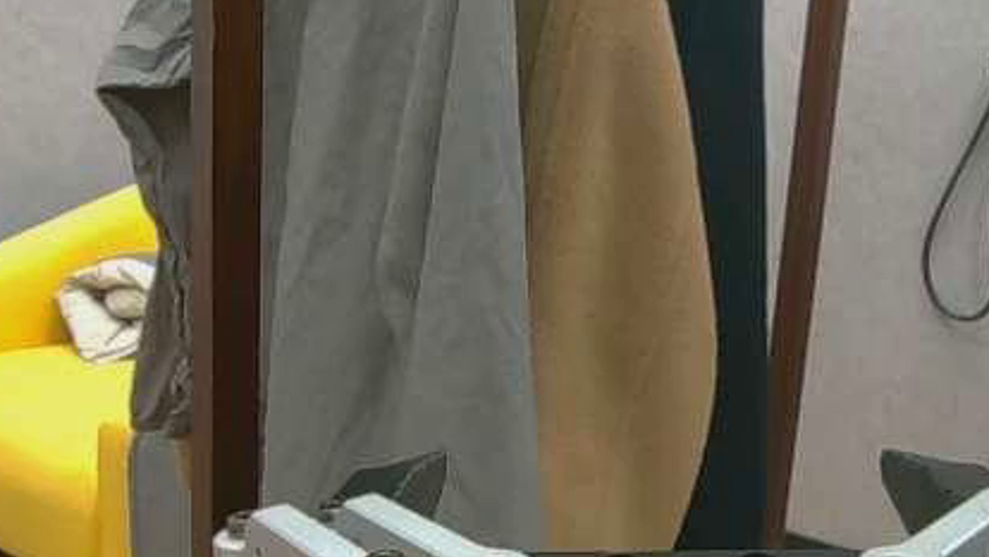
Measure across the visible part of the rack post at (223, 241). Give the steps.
True size ≈ 4.5 cm
Edge pixels: (191, 241), (258, 241)
Size in pixels = 258 - 191 = 67 px
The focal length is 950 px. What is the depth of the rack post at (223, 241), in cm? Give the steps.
Depth = focal length * true size / size in pixels = 950 * 4.5 / 67 = 63.8 cm
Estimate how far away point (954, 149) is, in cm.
187.7
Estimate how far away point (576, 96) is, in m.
0.562
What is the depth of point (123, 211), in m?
1.998
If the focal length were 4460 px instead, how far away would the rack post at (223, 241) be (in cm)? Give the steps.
Depth = focal length * true size / size in pixels = 4460 * 4.5 / 67 = 299.6 cm
